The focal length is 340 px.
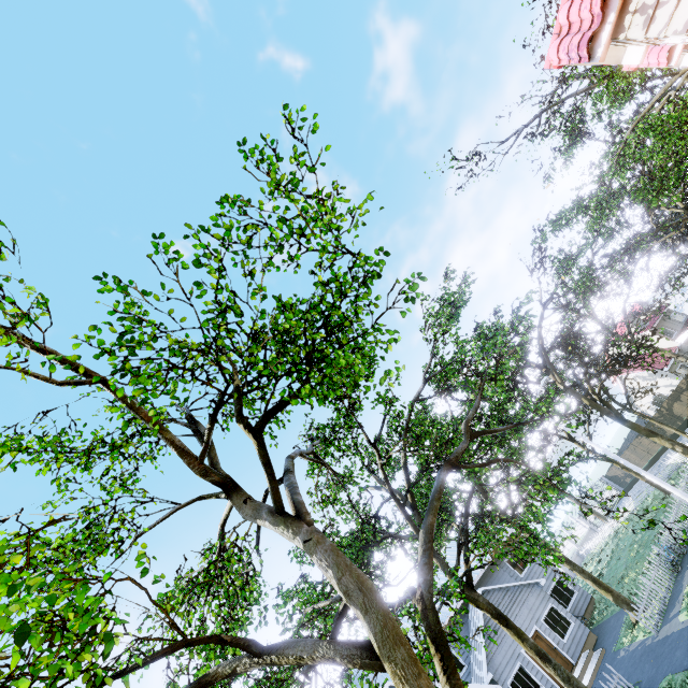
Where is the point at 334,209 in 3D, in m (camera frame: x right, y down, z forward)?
(-0.17, -2.45, 6.26)

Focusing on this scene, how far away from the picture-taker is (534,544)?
38.0 feet

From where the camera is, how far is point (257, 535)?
305 inches

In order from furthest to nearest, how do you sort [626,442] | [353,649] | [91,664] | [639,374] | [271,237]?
[626,442] > [639,374] > [271,237] > [353,649] > [91,664]

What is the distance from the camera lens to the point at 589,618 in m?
22.7

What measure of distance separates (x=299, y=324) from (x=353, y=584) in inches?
151

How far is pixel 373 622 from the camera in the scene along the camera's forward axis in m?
4.34

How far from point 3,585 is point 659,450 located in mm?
50327

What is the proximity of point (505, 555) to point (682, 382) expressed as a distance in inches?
1414

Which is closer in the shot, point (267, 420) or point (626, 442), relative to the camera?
point (267, 420)

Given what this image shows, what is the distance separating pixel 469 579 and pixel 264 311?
1402cm

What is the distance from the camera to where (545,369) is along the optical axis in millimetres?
22812

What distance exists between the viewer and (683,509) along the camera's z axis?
19766 mm

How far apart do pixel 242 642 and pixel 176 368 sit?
417 cm

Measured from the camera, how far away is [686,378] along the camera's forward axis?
108 ft

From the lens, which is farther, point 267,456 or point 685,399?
point 685,399

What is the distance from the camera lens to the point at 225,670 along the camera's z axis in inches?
207

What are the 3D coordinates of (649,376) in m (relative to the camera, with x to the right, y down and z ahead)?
(33.70, 3.61, 37.91)

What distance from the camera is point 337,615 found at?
18.6 feet

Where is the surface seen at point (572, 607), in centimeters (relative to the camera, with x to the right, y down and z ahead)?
(1541, 1780, 2320)

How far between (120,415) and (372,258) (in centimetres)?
415

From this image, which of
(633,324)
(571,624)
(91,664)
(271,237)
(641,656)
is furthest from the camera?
(633,324)
